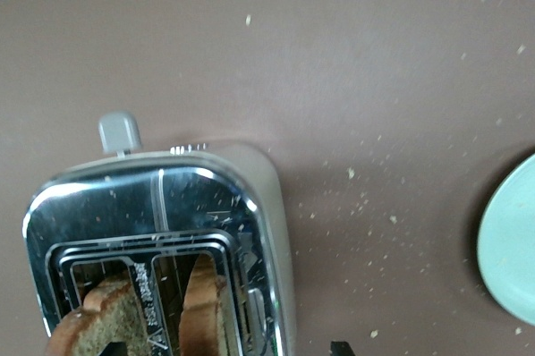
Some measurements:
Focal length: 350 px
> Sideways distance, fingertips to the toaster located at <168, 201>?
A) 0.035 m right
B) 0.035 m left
B
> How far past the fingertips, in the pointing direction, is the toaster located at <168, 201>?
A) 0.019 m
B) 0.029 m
B
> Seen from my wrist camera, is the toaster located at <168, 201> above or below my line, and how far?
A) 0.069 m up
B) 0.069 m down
A
